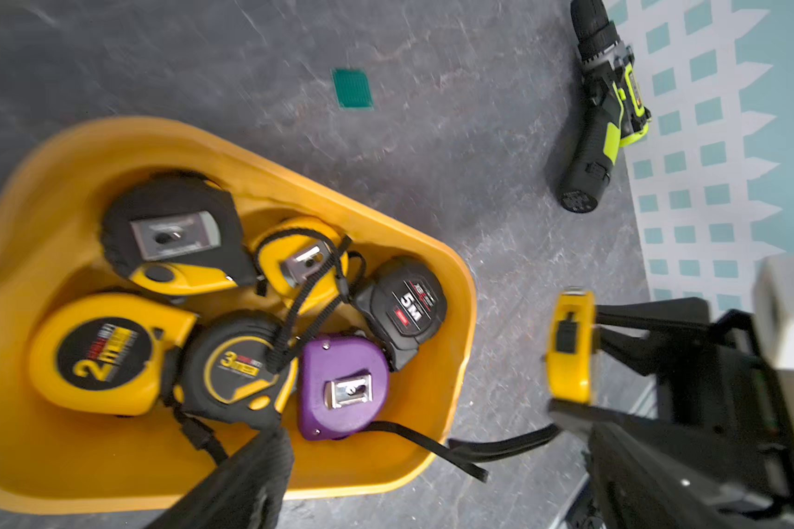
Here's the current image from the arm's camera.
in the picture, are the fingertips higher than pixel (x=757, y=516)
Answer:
Yes
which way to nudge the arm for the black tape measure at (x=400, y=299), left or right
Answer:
Left
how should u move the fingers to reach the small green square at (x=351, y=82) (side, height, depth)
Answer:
Left 0.066 metres, then up 0.103 metres, then forward 0.233 metres
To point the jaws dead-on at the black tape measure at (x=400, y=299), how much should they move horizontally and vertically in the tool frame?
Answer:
Left 0.024 metres, then down 0.039 metres
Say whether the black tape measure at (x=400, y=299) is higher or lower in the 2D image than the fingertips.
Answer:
Higher
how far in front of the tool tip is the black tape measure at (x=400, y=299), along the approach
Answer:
0.143 metres
